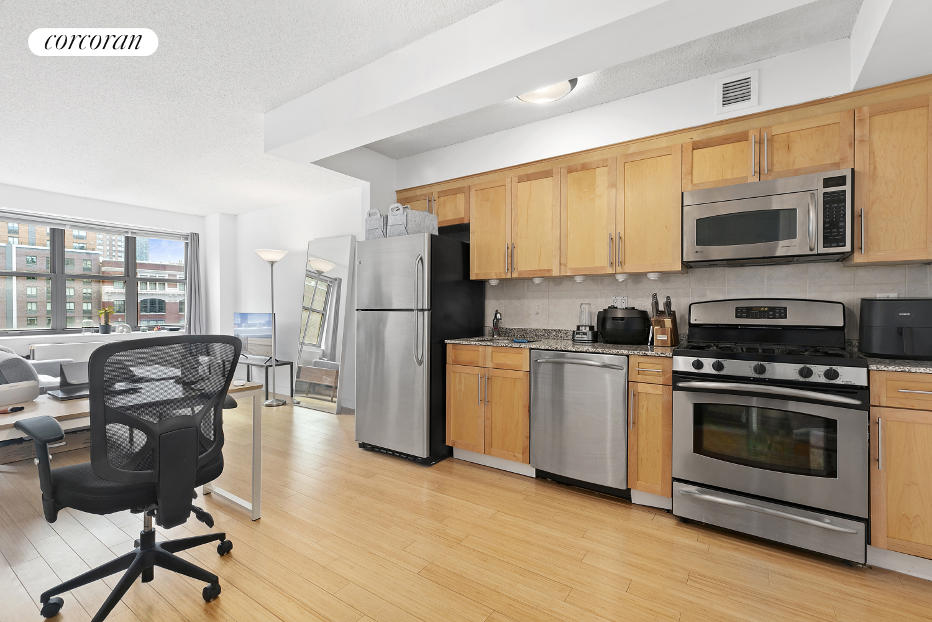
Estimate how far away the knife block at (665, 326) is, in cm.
289.5
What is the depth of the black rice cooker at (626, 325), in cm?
306.6
